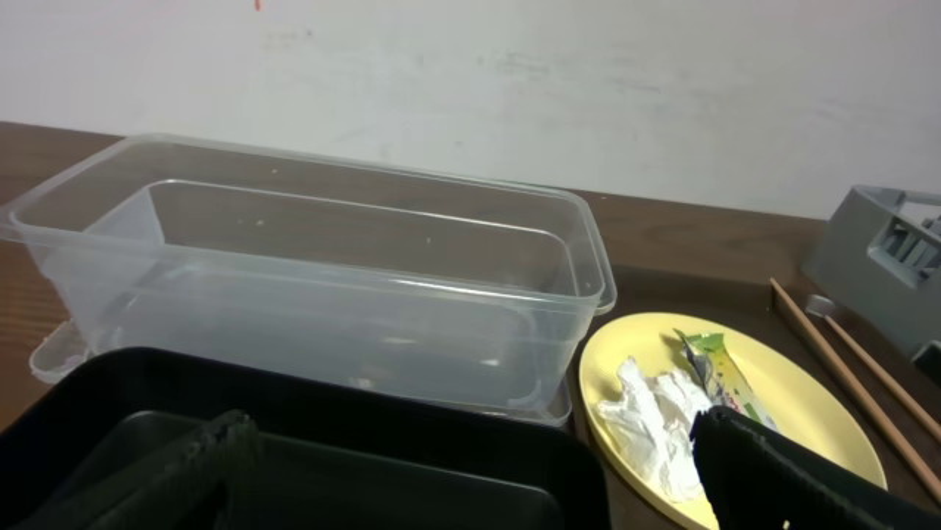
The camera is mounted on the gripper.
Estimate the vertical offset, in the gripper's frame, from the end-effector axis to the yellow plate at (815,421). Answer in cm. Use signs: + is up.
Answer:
-16.5
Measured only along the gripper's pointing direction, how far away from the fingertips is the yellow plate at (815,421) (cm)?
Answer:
17.3
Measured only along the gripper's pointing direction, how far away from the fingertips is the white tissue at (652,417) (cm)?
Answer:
13.9
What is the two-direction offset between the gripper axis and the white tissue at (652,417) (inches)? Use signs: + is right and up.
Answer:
+4.1, -5.1
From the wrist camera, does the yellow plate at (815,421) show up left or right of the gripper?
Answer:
right
